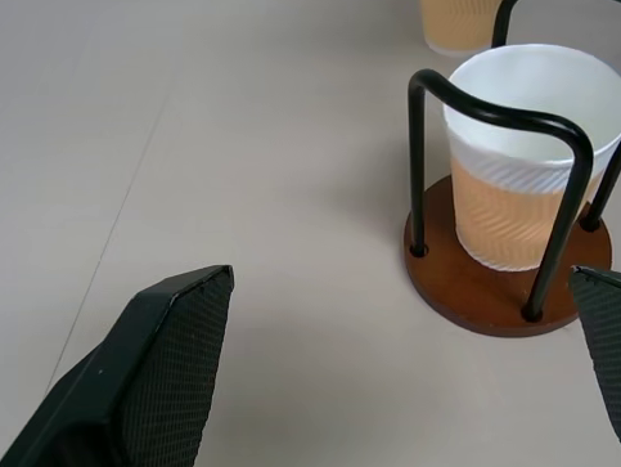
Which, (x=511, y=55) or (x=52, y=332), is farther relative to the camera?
(x=52, y=332)

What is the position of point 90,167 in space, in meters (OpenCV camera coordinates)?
(-0.154, -0.046, 0.367)

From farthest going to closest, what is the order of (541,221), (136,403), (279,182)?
(279,182)
(541,221)
(136,403)

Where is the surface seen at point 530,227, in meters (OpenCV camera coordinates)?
(0.090, -0.003, 0.202)

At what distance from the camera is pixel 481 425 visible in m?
0.215

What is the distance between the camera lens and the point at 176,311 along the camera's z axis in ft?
0.254

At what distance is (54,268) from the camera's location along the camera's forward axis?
318 millimetres

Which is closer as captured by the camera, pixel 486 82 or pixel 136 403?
pixel 136 403

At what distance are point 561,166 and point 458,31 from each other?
0.714 feet

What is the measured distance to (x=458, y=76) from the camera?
0.213 meters

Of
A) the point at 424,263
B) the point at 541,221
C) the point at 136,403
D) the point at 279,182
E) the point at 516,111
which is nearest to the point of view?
the point at 136,403

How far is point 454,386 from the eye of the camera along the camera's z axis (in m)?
0.227

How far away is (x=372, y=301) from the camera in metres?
0.261

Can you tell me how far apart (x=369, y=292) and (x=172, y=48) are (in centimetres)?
29.5

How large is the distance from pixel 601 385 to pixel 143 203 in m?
0.298

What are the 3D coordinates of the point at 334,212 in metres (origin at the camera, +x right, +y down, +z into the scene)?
(0.015, -0.012, 0.299)

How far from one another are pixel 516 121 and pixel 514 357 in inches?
5.06

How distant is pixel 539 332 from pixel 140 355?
8.21 inches

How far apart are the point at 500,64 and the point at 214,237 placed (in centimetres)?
18.4

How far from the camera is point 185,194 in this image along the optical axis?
1.093 ft

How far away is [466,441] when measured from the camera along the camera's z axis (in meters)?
0.212

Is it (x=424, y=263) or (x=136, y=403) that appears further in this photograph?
(x=424, y=263)

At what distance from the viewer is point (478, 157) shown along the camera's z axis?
0.182 meters
